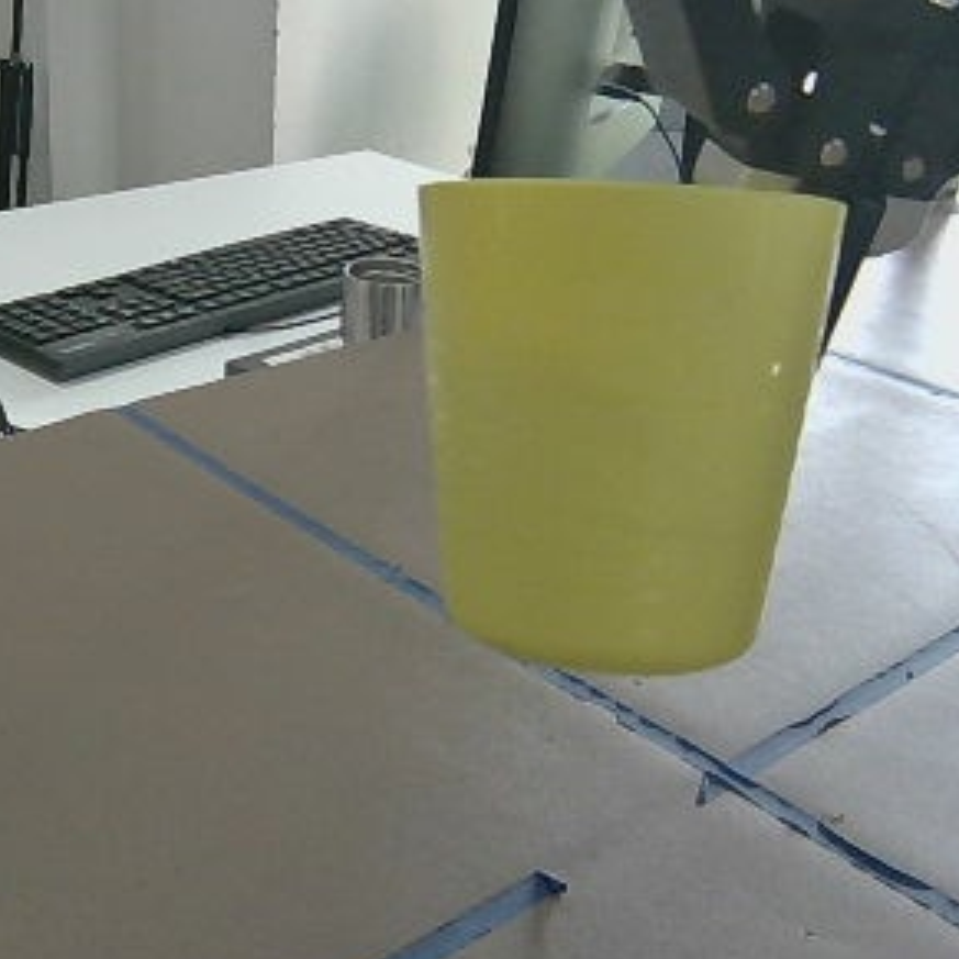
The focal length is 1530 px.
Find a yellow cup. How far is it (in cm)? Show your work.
Position in the image: (621, 327)
Edge pixels: (608, 670), (633, 187)
Apparent size = sqrt((633 - 608)^2 + (670 - 187)^2) = 484 px
Real size ≈ 8.4 cm
Depth = focal length * real size / apparent size = 1530 * 8.4 / 484 = 26.6 cm
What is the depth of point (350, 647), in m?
0.609
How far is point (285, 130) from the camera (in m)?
2.420
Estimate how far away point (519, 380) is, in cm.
25.7
